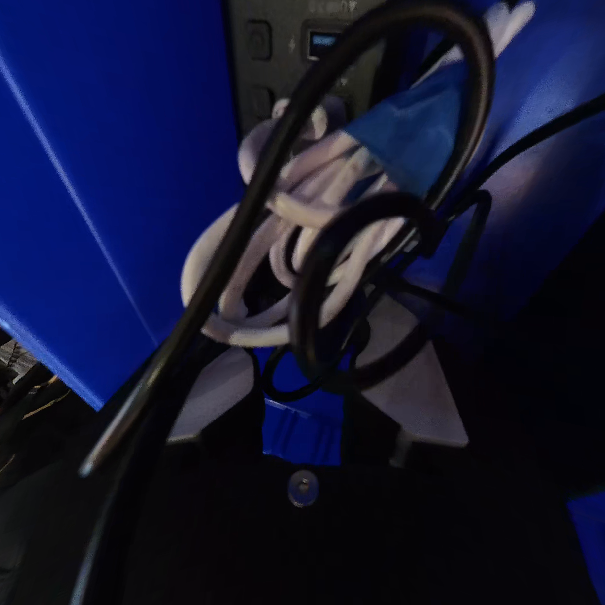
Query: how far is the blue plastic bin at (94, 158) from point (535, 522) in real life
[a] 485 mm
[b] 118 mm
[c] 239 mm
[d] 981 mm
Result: b
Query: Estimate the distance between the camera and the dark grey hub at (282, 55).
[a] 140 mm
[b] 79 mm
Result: b
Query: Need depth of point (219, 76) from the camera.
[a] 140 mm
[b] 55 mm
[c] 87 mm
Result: c
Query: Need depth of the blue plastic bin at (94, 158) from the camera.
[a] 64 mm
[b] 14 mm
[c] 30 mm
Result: a
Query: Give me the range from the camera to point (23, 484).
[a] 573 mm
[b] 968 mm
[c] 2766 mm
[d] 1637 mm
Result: a
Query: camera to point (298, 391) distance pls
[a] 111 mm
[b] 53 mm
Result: a
